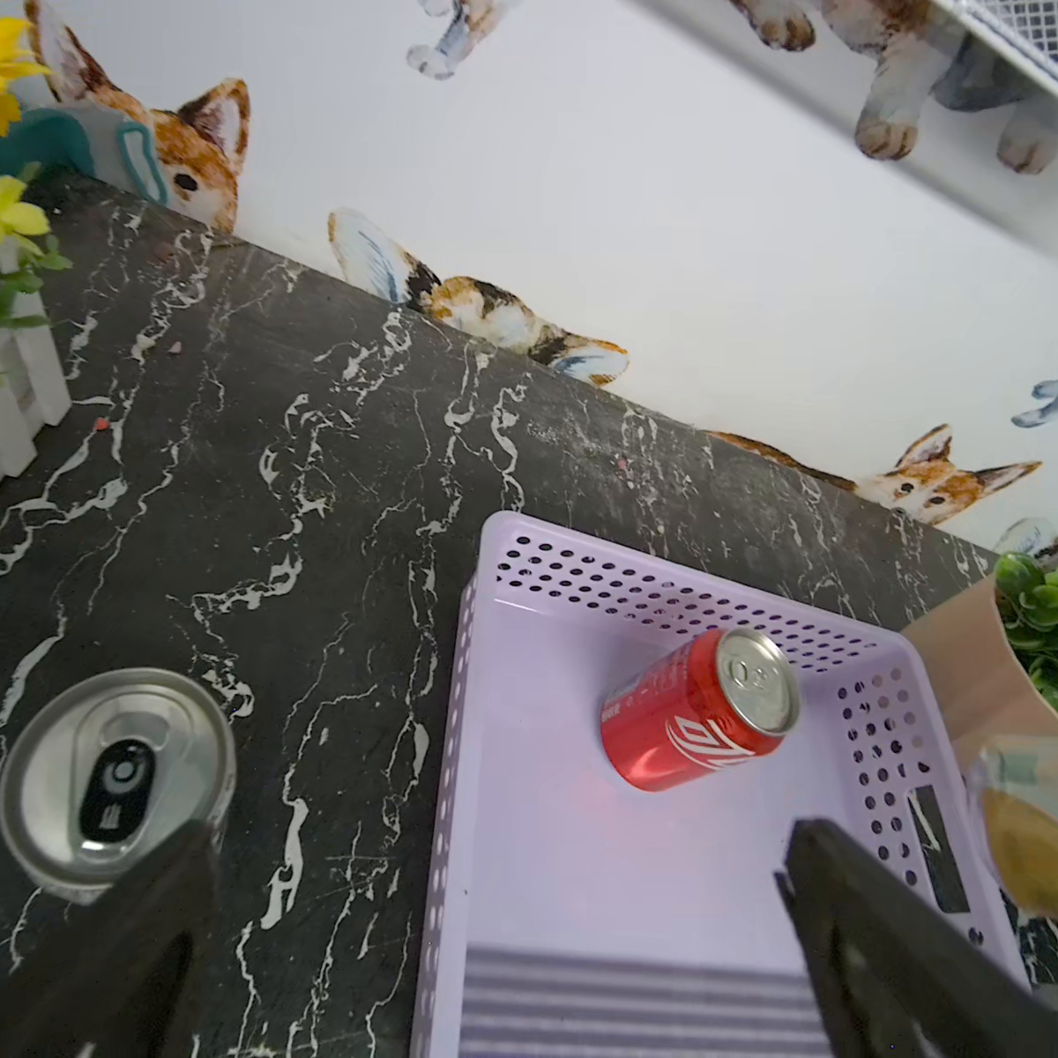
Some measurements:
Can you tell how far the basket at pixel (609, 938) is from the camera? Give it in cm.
32.8
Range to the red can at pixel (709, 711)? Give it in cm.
30.7
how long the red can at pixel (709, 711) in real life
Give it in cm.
12.1
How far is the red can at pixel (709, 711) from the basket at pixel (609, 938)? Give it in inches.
5.3
